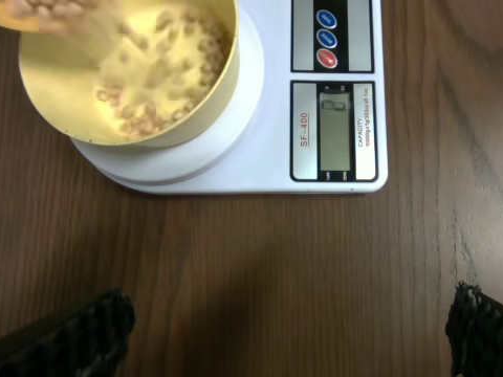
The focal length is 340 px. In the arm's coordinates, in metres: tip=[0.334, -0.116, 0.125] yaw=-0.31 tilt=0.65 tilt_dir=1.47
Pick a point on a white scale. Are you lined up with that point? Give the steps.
White scale: pixel (293, 140)
Going straight down, the gripper lands at: (321, 275)
Gap right in the image: about -0.015 m
Gap up in the image: about 0.084 m
Image right, in the arm's axes = (cos(yaw), sin(yaw)) = (cos(-0.31), sin(-0.31)) = (0.952, -0.305)
Image up, in the arm's axes = (-sin(yaw), cos(yaw)) = (0.305, 0.952)
Move = gap right * image right + gap up * image up = -0.015 * (0.952, -0.305) + 0.084 * (0.305, 0.952) = (0.011, 0.085) m
Target = tip + move = (0.334, -0.116) + (0.011, 0.085) = (0.345, -0.031) m
Distance to move = sqrt(0.011^2 + 0.085^2) = 0.086 m
Lined up (within 0.02 m)? 0.086 >= 0.02, so no
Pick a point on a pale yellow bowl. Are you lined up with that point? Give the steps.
Pale yellow bowl: pixel (58, 72)
Going straight down, the gripper lands at: (321, 275)
Gap right in the image: about -0.145 m
Gap up in the image: about 0.115 m
Image right, in the arm's axes = (cos(yaw), sin(yaw)) = (cos(-0.31), sin(-0.31)) = (0.952, -0.305)
Image up, in the arm's axes = (-sin(yaw), cos(yaw)) = (0.305, 0.952)
Move = gap right * image right + gap up * image up = -0.145 * (0.952, -0.305) + 0.115 * (0.305, 0.952) = (-0.103, 0.154) m
Target = tip + move = (0.334, -0.116) + (-0.103, 0.154) = (0.231, 0.038) m
Distance to move = sqrt((-0.103)^2 + 0.154^2) = 0.185 m
Lined up (within 0.02 m)? 0.185 >= 0.02, so no
